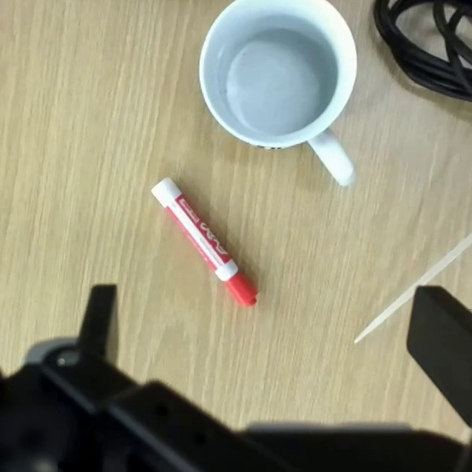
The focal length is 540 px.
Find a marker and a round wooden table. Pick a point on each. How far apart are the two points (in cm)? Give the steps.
Marker: at (204, 243), depth ≈ 42.3 cm
Round wooden table: at (52, 161), depth ≈ 46.0 cm
Difference across the image ≈ 14.3 cm
Depth difference = 46.0 - 42.3 = 3.7 cm
Distance = sqrt(difference across the image^2 + depth difference^2) = sqrt(14.3^2 + 3.7^2) = 14.8 cm
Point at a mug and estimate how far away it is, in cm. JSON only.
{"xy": [276, 69], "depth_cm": 40.3}
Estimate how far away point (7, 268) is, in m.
0.486
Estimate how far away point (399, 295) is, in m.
0.416
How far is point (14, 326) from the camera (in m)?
0.493
